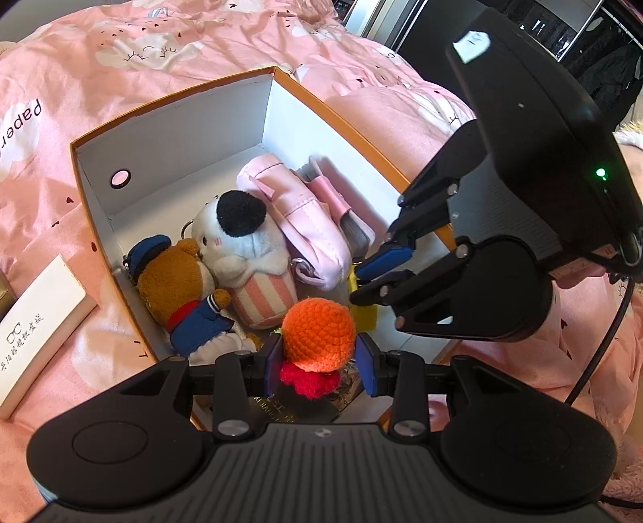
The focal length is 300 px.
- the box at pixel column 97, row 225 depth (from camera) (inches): 6.3
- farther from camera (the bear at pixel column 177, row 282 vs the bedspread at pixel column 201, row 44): bedspread
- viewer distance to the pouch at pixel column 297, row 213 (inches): 8.9
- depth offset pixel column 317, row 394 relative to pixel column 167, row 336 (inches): -2.1
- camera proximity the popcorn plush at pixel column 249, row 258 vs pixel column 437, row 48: popcorn plush at pixel column 249, row 258
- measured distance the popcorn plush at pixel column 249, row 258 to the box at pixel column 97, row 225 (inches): 4.6
